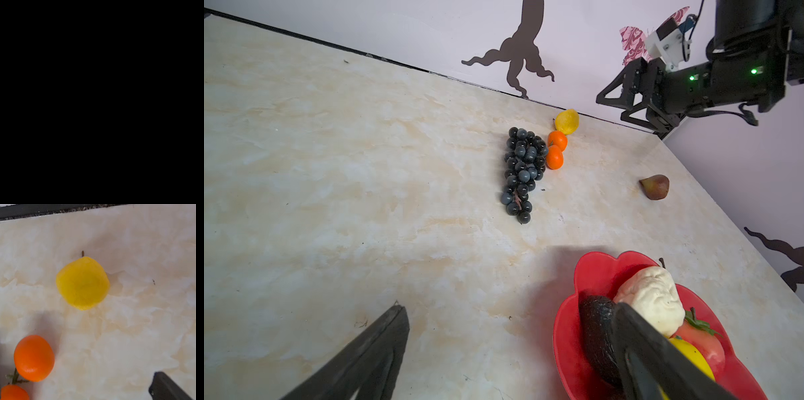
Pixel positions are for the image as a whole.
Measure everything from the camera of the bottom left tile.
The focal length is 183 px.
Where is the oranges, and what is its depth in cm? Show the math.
Position in the image: (34, 358)
Opposite edges: (18, 343), (49, 374)
Size in the image = √((49 − 18)² + (374 − 343)²) = 44 px
Physical size ≈ 4.3 cm
Distance from the camera = focal length × physical size ÷ size in the image = 183 × 4.3 ÷ 44 = 17.9 cm
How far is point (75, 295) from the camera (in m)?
0.19
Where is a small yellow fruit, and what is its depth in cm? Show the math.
Position in the image: (82, 283)
Opposite edges: (68, 264), (99, 303)
Size in the image = √((99 − 68)² + (303 − 264)²) = 50 px
Physical size ≈ 4.9 cm
Distance from the camera = focal length × physical size ÷ size in the image = 183 × 4.9 ÷ 50 = 17.9 cm
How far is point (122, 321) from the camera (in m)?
0.21
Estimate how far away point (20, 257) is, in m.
0.26
